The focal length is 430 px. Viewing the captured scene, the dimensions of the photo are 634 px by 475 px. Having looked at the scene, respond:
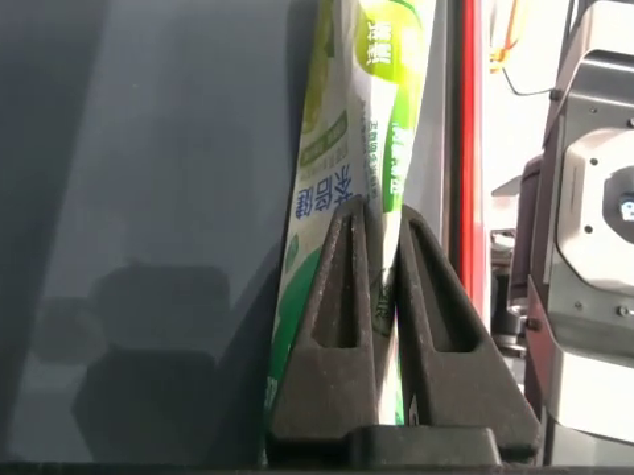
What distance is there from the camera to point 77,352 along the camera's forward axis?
16.1cm

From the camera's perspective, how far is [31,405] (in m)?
0.16

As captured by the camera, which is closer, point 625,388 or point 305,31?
point 305,31

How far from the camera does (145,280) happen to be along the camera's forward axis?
16.8cm

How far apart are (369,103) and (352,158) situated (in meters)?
0.01

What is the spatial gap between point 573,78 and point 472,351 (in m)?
0.40

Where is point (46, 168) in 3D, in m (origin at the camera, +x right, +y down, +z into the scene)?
(-0.108, -0.028, 0.178)

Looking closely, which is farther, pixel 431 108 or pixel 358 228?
pixel 431 108

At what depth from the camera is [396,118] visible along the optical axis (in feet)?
0.37

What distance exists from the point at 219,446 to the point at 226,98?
0.14 m

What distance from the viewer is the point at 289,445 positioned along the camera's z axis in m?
0.06

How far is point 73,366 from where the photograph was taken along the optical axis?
15.9 centimetres

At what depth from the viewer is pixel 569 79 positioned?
15.08 inches

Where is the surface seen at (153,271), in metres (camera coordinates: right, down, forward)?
(-0.063, 0.013, 0.169)

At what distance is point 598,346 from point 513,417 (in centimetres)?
32.1

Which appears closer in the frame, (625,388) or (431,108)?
(431,108)

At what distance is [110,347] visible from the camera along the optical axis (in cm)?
16.1

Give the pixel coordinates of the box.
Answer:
(341, 198)
